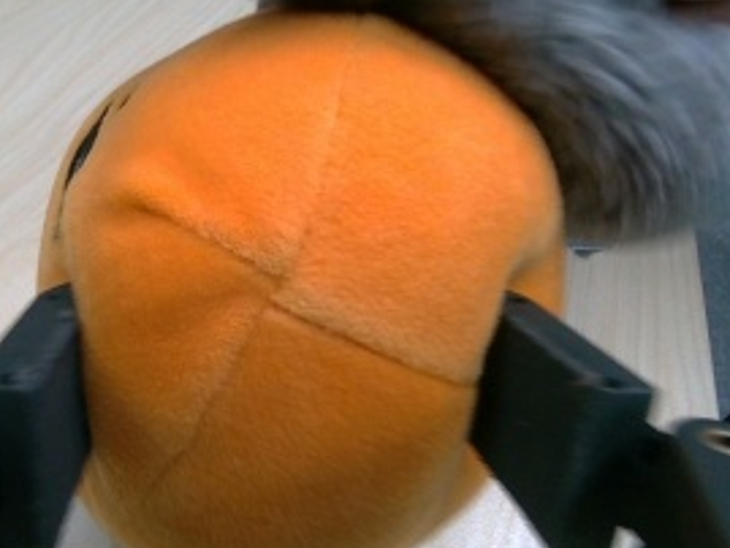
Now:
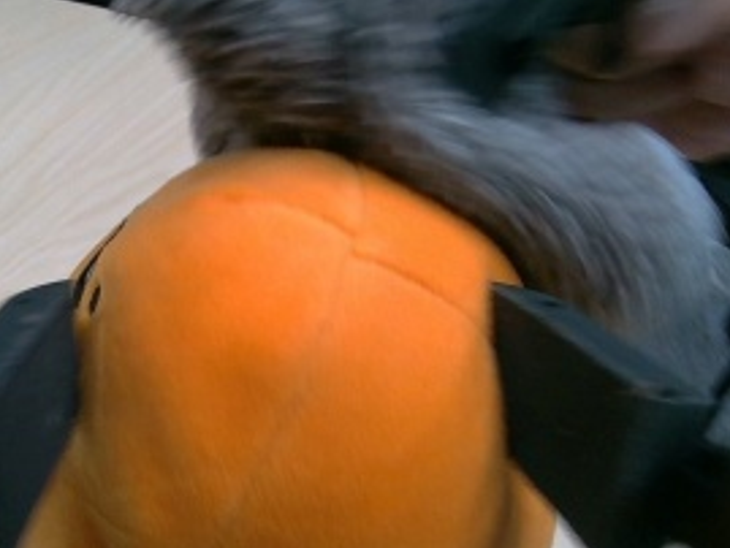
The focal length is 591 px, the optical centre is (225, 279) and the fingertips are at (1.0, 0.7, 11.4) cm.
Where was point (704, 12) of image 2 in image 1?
out of view
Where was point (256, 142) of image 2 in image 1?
[287, 6]
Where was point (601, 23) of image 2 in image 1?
out of view
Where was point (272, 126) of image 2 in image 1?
out of view
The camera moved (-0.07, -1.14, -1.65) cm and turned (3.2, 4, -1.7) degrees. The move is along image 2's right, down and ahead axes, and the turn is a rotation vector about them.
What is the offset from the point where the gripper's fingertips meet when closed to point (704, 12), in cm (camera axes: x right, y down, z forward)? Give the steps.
In image 1: out of view, so can't triangulate
Depth ≈ 14.6 cm
Right of the camera ≈ 12.0 cm
Down from the camera ≈ -6.7 cm
From the fingertips = (right, down, depth) − fingertips = (12.0, -6.7, 14.6) − (1.0, 0.7, 11.4) = (11.0, -7.4, 3.2) cm
Would the fingertips close on that exact spot? no
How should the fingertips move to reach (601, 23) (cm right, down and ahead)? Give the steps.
In image 1: out of view, so can't triangulate
Depth ≈ 14.2 cm
Right of the camera ≈ 9.1 cm
Down from the camera ≈ -6.3 cm
From the fingertips = (right, down, depth) − fingertips = (9.1, -6.3, 14.2) − (1.0, 0.7, 11.4) = (8.1, -7.0, 2.8) cm
Would the fingertips close on that exact spot? no
